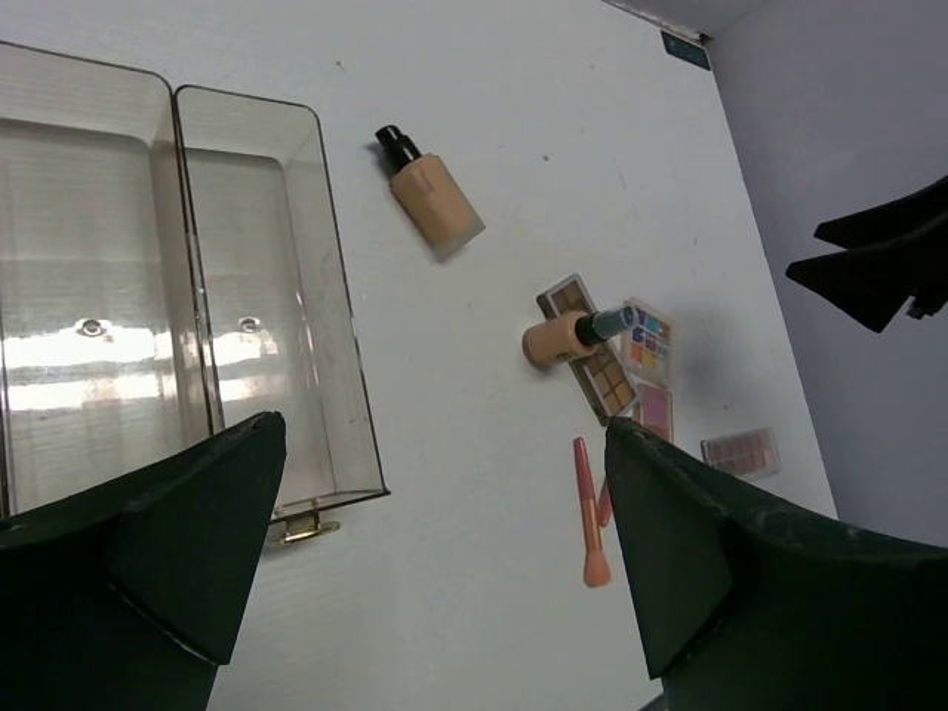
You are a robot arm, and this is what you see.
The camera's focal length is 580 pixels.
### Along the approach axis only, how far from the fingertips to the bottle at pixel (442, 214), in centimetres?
26.3

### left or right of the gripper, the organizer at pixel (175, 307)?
left

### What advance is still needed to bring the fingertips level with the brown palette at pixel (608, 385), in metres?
0.228

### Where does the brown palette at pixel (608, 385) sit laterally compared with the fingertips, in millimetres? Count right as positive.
+132

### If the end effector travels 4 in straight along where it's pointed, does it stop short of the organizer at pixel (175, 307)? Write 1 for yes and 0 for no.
1

